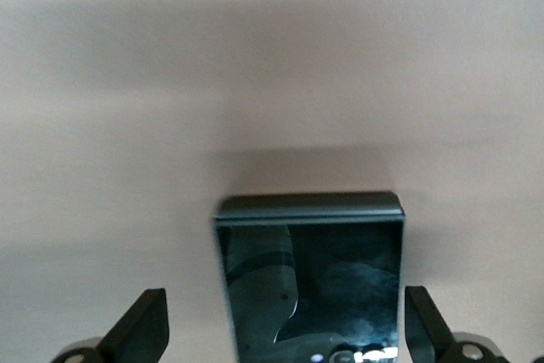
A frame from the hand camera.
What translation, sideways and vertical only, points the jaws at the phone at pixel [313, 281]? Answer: 1 cm to the right, 1 cm up
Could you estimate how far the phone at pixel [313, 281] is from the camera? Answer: 16 cm
